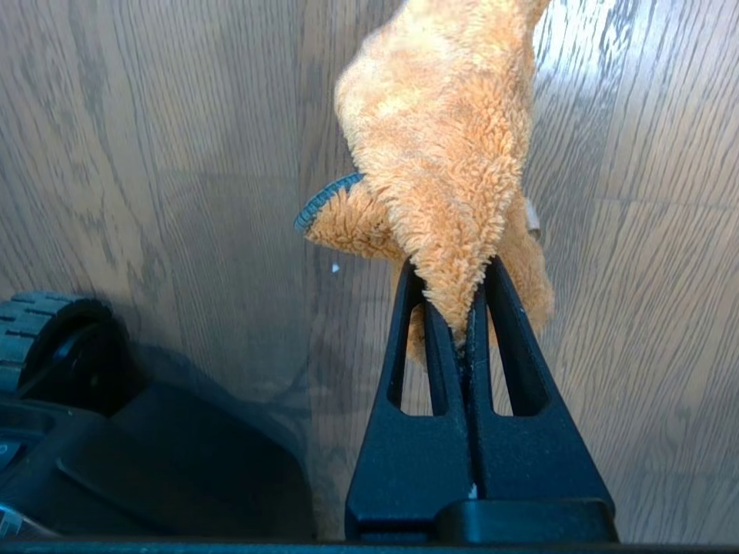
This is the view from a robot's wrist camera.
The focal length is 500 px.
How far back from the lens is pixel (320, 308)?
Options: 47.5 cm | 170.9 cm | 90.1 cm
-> 47.5 cm
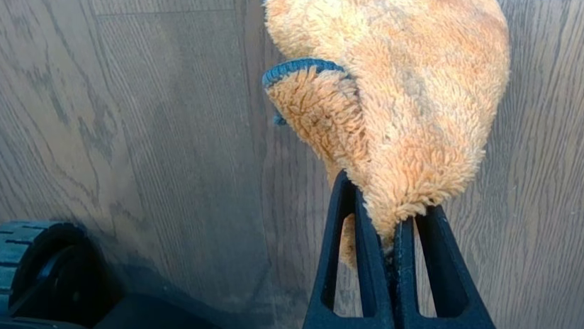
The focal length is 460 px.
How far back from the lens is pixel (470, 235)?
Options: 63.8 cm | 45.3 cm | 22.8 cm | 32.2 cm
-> 45.3 cm
